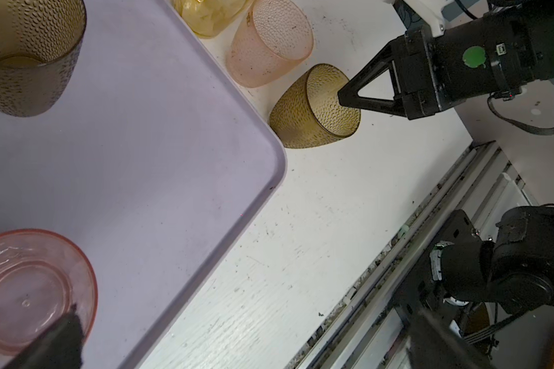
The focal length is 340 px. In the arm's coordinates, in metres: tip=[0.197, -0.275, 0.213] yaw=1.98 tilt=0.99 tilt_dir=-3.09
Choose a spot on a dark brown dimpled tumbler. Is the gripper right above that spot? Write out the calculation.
Dark brown dimpled tumbler: pixel (4, 5)
Where the gripper would land: (116, 313)
Error right in the image ≈ -0.111 m
Error up in the image ≈ 0.184 m
Image right, in the arm's axes = (cos(yaw), sin(yaw)) = (cos(1.98), sin(1.98)) = (-0.398, 0.917)
Image up, in the arm's axes = (-sin(yaw), cos(yaw)) = (-0.917, -0.398)
Move = error right * image right + error up * image up = -0.111 * (-0.398, 0.917) + 0.184 * (-0.917, -0.398) = (-0.125, -0.175) m
Target = tip + move = (0.197, -0.275) + (-0.125, -0.175) = (0.072, -0.450) m
Length of the move = sqrt((-0.125)^2 + (-0.175)^2) = 0.215 m
Lined up (within 0.02 m)? 0.215 >= 0.02, so no
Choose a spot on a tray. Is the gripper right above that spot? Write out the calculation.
Tray: pixel (144, 168)
Where the gripper would land: (116, 313)
Error right in the image ≈ 0.008 m
Error up in the image ≈ 0.107 m
Image right, in the arm's axes = (cos(yaw), sin(yaw)) = (cos(1.98), sin(1.98)) = (-0.398, 0.917)
Image up, in the arm's axes = (-sin(yaw), cos(yaw)) = (-0.917, -0.398)
Move = error right * image right + error up * image up = 0.008 * (-0.398, 0.917) + 0.107 * (-0.917, -0.398) = (-0.101, -0.035) m
Target = tip + move = (0.197, -0.275) + (-0.101, -0.035) = (0.096, -0.310) m
Length of the move = sqrt((-0.101)^2 + (-0.035)^2) = 0.107 m
Lined up (within 0.02 m)? 0.107 >= 0.02, so no
